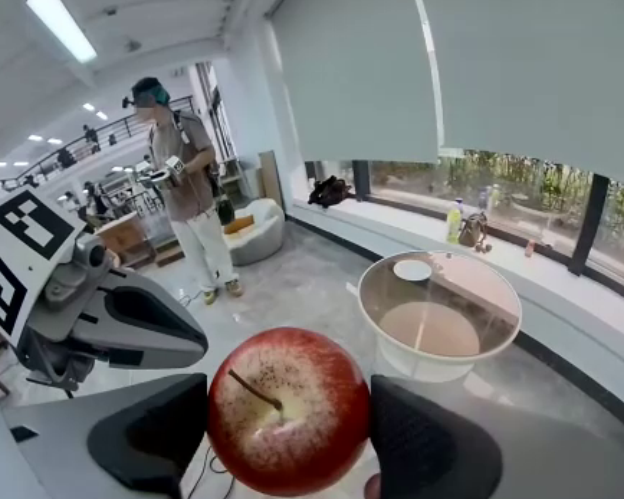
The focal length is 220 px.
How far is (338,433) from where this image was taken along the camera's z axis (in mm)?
60

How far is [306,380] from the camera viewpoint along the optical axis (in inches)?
2.81

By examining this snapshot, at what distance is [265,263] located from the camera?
91.37 inches

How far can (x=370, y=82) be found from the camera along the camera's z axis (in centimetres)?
148.7

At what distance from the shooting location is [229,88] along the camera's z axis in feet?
10.663

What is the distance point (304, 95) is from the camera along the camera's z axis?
7.196ft

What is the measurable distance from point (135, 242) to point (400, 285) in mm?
3804

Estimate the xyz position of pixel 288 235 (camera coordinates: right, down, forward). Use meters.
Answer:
(-0.313, -0.194, 2.887)

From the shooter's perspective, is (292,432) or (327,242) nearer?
(292,432)

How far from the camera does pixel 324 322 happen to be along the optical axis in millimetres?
1461

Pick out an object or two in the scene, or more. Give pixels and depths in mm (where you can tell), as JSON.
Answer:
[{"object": "person", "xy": [180, 187]}, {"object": "red apple", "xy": [288, 409], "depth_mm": 63}, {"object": "plate", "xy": [411, 272], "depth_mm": 943}]

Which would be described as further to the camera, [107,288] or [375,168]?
[375,168]

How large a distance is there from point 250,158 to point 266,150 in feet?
2.737

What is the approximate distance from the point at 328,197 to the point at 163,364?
7.308ft

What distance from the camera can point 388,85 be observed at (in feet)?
4.530

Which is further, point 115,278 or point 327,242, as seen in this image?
point 327,242

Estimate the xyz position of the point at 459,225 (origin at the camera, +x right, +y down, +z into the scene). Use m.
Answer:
(0.897, -0.160, 1.221)

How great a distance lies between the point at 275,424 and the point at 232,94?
4.446 m
